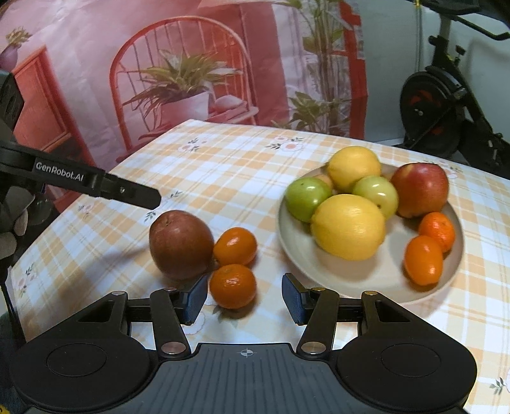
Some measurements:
<question>If x increases rightward in the image, is the image x of the large red-brown round fruit @ x=181, y=242 minus the image x of the dark brown apple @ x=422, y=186 negative or positive? Answer in JSON.</question>
<answer>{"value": "negative"}</answer>
<question>If this photo were flipped top-to-bottom, on which side of centre would the dark brown apple be: right or left? Answer in JSON.</question>
<answer>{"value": "right"}</answer>
<question>If I want to set a napkin beside the large red-brown round fruit @ x=181, y=242 on the side away from the lemon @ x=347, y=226, which side of the large red-brown round fruit @ x=181, y=242 is that in the image, left or right? Answer in JSON.</question>
<answer>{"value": "left"}</answer>
<question>Could the gripper sweep through the whole right half of the photo and hit the lemon? Answer in JSON.</question>
<answer>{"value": "yes"}</answer>
